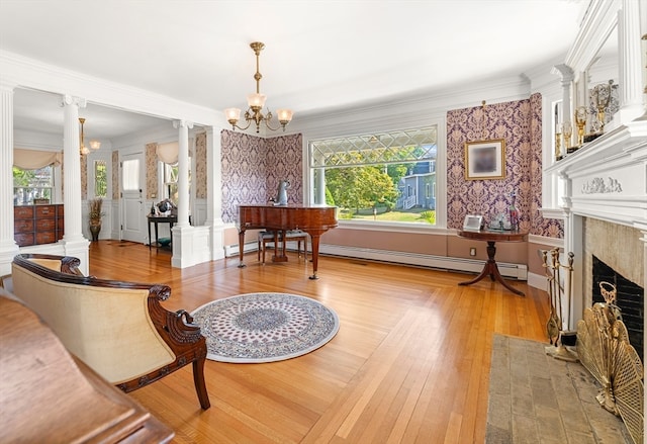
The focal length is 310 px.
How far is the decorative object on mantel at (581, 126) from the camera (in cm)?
194.9
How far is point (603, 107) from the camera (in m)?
1.753
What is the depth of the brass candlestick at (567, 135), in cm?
225.2
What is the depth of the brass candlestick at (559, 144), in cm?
254.0
